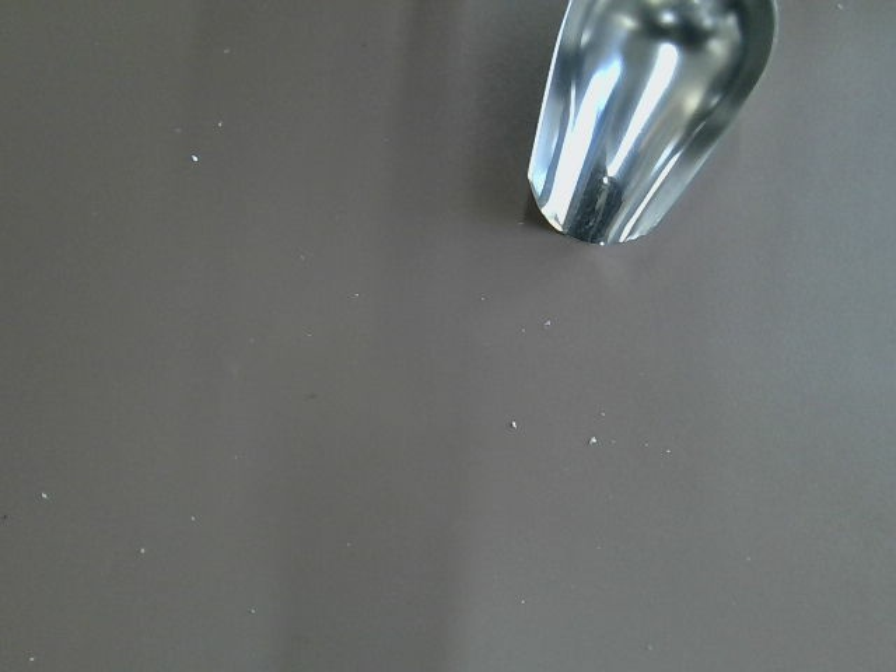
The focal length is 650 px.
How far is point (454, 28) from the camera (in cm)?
35.1
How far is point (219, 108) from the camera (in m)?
0.358
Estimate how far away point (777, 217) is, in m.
0.328
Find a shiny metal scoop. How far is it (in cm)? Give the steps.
Position in the image: (644, 112)
Edge pixels: (544, 88), (724, 131)
Size in the image = √((724 - 544)² + (131 - 88)²) = 185 px
Real size ≈ 8.9 cm
Depth = focal length × real size / size in the image = 650 × 8.9 / 185 = 31.3 cm
